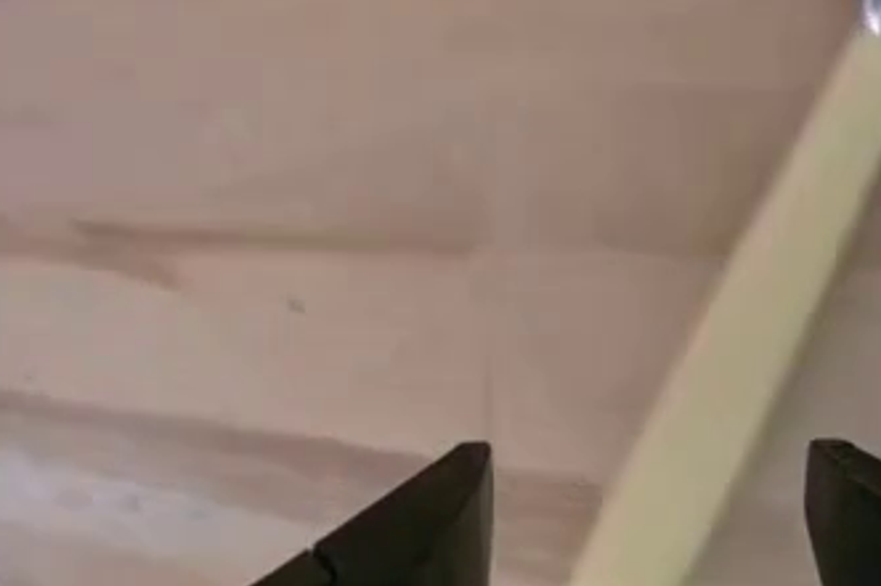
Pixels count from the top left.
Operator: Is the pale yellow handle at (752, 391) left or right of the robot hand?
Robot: right
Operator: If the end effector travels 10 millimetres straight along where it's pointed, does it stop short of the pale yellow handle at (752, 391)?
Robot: Yes.
